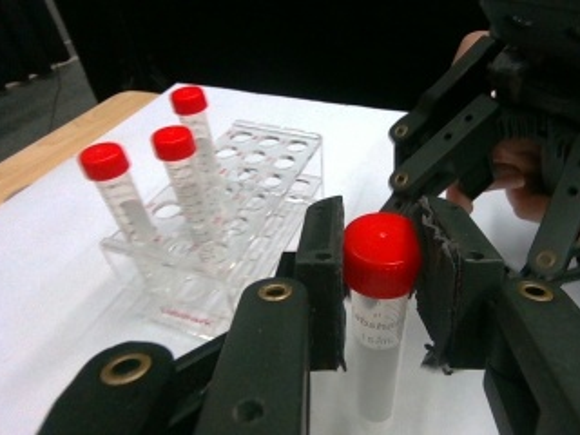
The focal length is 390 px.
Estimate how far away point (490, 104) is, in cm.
14.7
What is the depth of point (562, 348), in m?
0.06
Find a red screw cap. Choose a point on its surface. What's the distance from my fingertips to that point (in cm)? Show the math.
Where the fingertips would meet: at (380, 240), depth ≈ 11.2 cm
Red screw cap: at (173, 138), depth ≈ 20.0 cm
Forward = object depth - fingertip depth = 20.0 - 11.2 = 8.8 cm
Right of the fingertips ≈ -9.7 cm
Down from the fingertips ≈ -4.7 cm
Total distance = √(forward² + right² + down²) = √(8.8² + (-9.7)² + (-4.7)²) = 13.9 cm
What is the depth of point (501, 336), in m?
0.07
